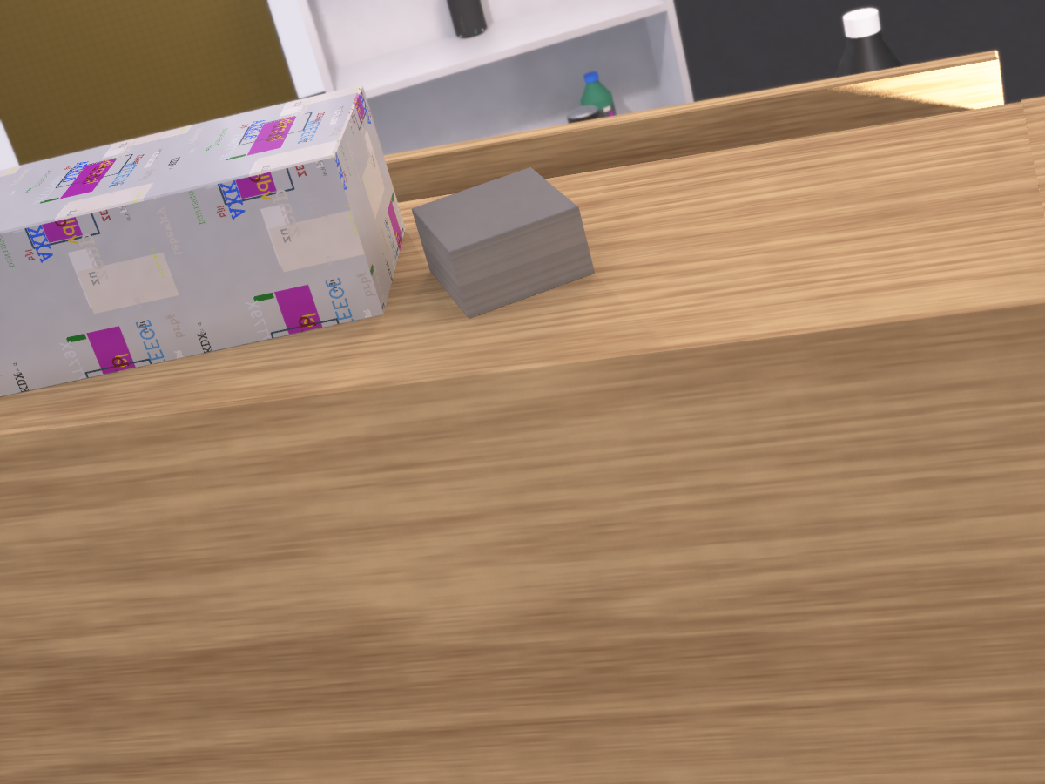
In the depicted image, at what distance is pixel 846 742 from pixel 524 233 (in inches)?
8.92

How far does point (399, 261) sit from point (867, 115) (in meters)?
0.25

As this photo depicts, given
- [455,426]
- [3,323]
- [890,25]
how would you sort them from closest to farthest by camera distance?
1. [455,426]
2. [3,323]
3. [890,25]

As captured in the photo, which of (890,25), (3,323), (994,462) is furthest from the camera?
(890,25)

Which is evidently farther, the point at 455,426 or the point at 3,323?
the point at 3,323

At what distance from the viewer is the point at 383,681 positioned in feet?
2.09

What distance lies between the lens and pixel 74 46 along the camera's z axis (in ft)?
10.47

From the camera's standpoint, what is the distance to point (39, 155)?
128.76 inches

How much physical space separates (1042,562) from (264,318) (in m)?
0.30

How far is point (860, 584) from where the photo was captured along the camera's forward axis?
56.9cm

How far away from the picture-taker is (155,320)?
628 mm

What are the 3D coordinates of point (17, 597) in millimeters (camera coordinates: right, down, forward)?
(-206, 84, 654)

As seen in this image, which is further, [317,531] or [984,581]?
[317,531]

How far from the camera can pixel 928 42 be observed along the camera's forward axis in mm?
4547

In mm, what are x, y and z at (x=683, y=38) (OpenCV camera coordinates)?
(518, -1139, 5176)

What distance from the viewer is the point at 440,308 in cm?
61.7

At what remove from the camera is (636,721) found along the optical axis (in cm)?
62.1

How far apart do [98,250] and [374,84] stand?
2.61 meters

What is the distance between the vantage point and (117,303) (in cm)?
62.5

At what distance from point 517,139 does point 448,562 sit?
29.0 cm

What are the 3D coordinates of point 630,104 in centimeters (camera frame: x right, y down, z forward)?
(23.4, -62.7, 349.3)

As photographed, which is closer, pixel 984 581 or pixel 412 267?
pixel 984 581

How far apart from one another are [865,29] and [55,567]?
97.1 centimetres
